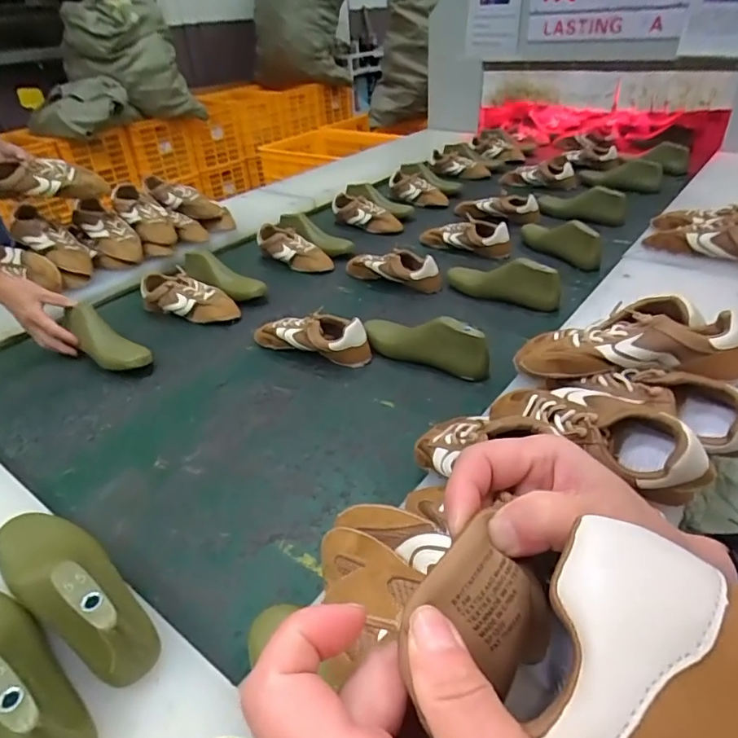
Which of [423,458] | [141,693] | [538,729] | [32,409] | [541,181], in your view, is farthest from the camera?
[541,181]

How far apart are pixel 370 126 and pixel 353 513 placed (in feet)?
8.558

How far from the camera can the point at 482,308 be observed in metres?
1.026

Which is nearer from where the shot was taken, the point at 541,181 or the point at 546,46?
the point at 541,181

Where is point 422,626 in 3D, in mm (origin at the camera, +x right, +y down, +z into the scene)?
(16, 75, 154)

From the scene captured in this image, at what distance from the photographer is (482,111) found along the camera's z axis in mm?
2015

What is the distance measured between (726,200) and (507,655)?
1745 mm

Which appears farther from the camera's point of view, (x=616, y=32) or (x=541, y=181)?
(x=616, y=32)

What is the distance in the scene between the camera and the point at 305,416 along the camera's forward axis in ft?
2.491

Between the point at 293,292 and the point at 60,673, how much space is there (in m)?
0.818

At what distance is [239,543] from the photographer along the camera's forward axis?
0.592m

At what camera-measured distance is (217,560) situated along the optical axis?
574 millimetres

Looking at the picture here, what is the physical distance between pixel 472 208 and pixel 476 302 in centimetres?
50.4

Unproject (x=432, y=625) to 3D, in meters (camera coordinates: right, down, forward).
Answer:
(0.019, 0.075, 0.155)

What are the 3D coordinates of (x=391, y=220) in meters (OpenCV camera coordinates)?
(0.057, -0.381, 1.356)

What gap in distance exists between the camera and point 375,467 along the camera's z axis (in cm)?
67.4

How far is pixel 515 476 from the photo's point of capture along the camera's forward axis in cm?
22.0

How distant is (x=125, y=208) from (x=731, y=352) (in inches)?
46.60

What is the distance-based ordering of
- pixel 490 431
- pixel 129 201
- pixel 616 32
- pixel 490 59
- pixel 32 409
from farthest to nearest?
1. pixel 490 59
2. pixel 616 32
3. pixel 129 201
4. pixel 32 409
5. pixel 490 431

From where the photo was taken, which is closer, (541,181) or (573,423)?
(573,423)

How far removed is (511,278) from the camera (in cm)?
98.6

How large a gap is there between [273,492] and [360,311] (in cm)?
49.8

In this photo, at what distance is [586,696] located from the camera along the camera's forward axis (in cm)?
12.9
